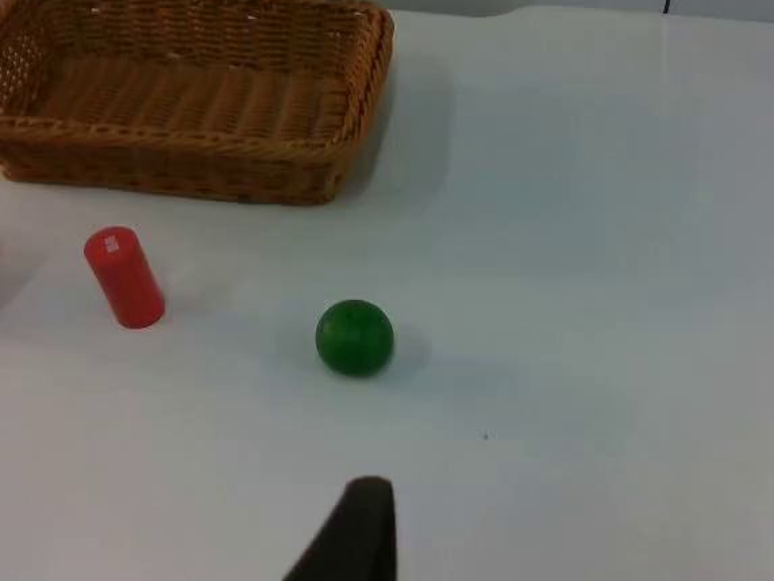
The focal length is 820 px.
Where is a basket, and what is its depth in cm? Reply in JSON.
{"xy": [191, 87], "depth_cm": 65.3}
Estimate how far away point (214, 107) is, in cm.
63.6
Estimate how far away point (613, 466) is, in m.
0.44
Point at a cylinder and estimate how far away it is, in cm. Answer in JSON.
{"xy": [126, 280], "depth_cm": 46.5}
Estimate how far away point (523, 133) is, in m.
0.62
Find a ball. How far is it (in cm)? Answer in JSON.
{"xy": [354, 339], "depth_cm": 44.7}
